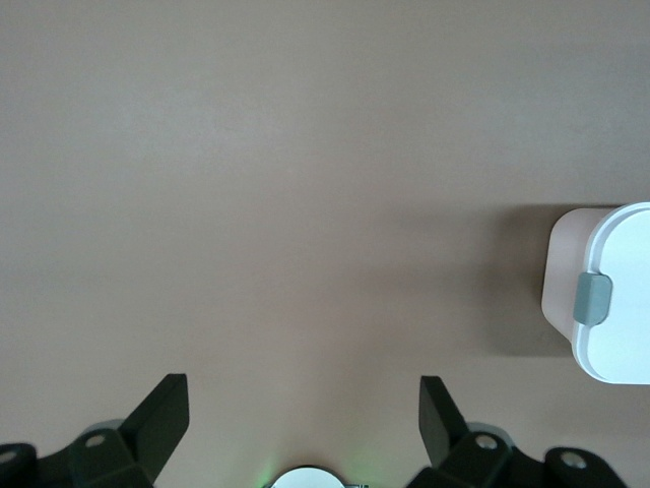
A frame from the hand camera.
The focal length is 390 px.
From the lens, the clip located at (595, 302) is about 19in away.
From the lens, pixel (277, 136) is about 23in away.
From the lens, pixel (211, 62) is about 22in away.
From the lens, pixel (440, 458) is about 5in away.
From the lens, pixel (24, 200) is about 24in away.
